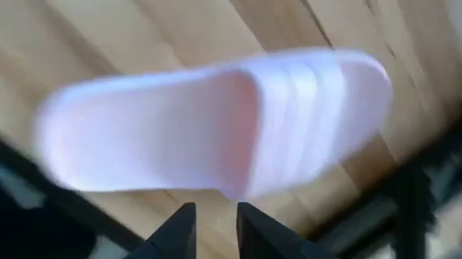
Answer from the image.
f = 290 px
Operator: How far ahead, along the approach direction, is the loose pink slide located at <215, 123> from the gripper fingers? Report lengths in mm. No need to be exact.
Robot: 108
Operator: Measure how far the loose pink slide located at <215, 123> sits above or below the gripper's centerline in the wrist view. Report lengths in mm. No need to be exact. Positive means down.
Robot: -11
